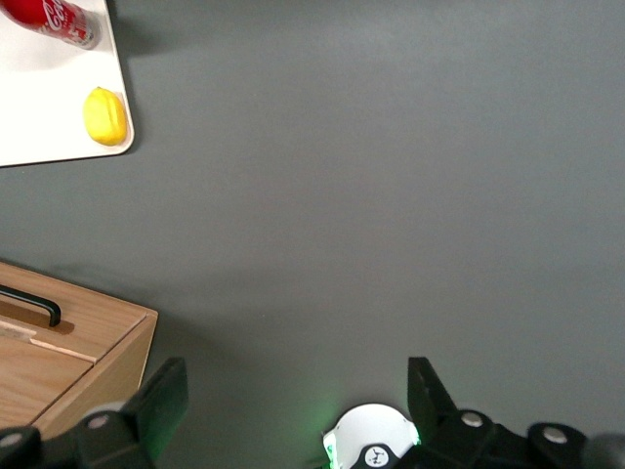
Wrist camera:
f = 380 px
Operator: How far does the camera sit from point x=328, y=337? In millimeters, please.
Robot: Depth: 677 millimeters.
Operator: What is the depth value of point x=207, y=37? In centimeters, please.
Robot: About 55.7 centimeters from the camera.
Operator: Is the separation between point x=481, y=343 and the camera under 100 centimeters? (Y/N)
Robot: Y.
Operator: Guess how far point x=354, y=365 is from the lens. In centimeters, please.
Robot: The camera is 69.1 centimeters from point x=354, y=365.
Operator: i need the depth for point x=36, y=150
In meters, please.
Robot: Approximately 0.597 meters.
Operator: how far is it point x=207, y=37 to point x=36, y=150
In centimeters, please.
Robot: Around 33.0 centimeters.
